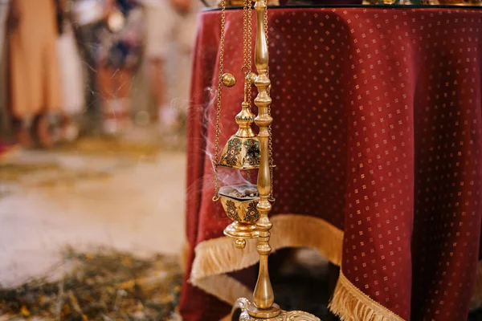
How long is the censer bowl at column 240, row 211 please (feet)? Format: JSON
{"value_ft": 0.4}
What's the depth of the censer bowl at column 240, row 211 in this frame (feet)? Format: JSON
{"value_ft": 5.2}
